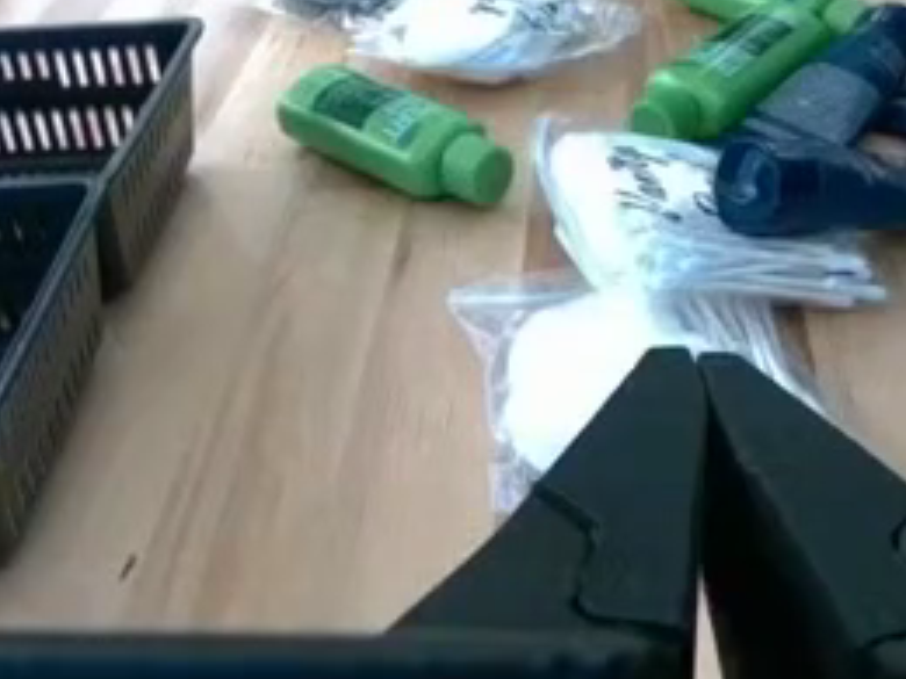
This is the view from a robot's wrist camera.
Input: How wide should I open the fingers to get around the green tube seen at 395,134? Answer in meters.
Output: About 0.035 m.
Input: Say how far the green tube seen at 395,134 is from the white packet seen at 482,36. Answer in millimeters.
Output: Approximately 90 mm.
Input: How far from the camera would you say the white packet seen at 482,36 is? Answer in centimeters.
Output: Close to 48.2 cm.
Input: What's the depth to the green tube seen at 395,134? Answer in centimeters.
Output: It's 41.0 cm away.
